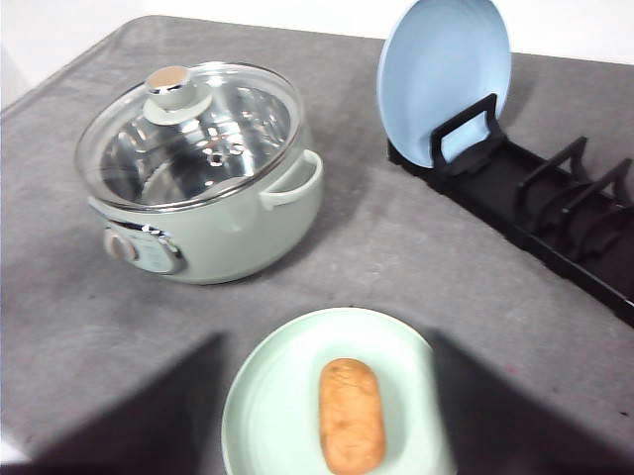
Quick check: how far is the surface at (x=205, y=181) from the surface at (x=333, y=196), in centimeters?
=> It comes to 16.8 centimeters.
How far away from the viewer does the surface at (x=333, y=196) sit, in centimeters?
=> Its depth is about 57.0 centimeters.
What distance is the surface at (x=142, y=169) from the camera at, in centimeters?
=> It's about 53.3 centimeters away.
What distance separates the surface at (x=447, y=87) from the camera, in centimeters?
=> Its depth is about 54.1 centimeters.
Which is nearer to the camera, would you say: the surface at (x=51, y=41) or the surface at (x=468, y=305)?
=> The surface at (x=468, y=305) sits closer.
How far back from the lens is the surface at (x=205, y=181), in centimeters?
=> Close to 58.5 centimeters.
